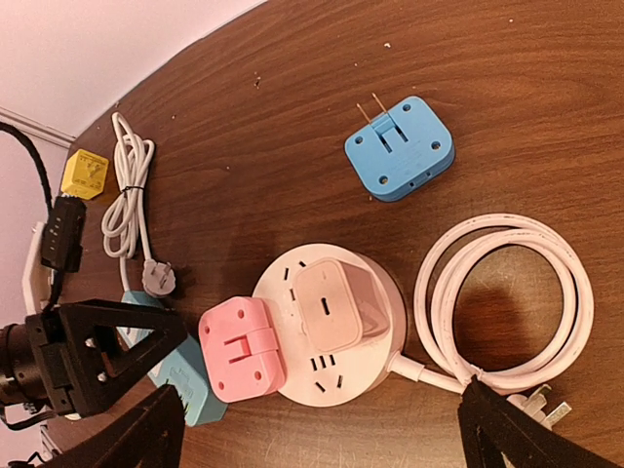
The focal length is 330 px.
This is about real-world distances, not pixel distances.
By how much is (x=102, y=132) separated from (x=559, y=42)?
69.3 cm

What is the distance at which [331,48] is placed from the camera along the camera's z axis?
0.274m

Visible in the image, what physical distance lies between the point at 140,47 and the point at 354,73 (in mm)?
402

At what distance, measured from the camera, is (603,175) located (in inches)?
5.77

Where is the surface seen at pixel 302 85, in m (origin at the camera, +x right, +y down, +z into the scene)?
(-0.013, -0.132, 0.279)

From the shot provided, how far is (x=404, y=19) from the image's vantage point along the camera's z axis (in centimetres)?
24.1

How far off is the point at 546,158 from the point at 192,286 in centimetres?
30.5

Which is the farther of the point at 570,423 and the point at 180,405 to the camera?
the point at 570,423

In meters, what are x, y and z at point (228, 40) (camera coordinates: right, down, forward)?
(-0.113, -0.245, 0.365)

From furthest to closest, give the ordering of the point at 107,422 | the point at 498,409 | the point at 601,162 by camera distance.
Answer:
the point at 107,422
the point at 601,162
the point at 498,409

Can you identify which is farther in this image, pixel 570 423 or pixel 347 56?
pixel 347 56

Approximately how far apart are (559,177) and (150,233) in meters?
0.389

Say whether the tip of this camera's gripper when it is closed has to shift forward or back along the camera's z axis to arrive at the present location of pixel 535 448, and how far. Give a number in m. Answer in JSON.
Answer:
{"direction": "back", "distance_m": 0.041}

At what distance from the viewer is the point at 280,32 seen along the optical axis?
317 millimetres

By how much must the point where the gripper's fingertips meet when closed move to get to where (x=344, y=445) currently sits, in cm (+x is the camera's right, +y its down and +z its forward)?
(1.7, 9.0, 10.0)

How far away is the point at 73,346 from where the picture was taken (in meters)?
0.144

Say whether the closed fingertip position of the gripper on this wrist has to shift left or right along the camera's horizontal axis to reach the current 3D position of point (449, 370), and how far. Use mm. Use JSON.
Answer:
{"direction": "right", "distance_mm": 74}

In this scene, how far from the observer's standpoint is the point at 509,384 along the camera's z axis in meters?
0.142

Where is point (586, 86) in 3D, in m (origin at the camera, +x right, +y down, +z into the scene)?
(0.184, -0.099, 0.158)

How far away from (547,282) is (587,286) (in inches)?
1.01

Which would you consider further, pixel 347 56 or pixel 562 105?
pixel 347 56

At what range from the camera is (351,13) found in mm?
272

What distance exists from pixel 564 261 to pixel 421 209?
95 millimetres

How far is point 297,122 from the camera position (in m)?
0.271

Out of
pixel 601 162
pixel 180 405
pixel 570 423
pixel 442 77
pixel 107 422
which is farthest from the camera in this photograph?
pixel 107 422

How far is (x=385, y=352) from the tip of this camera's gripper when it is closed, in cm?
8.4

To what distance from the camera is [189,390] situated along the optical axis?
229 mm
